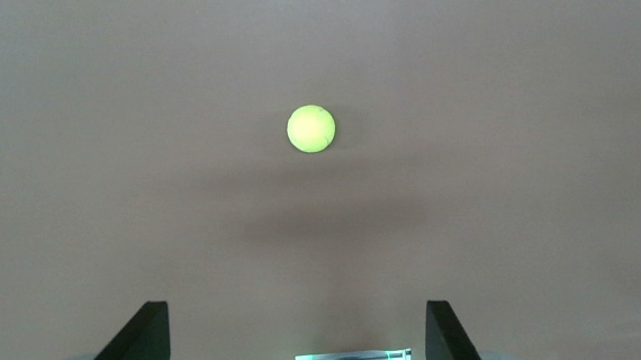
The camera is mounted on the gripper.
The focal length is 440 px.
The forward offset of the fuzzy yellow-green tennis ball from the gripper's fingertips along the gripper's axis is 17 in.
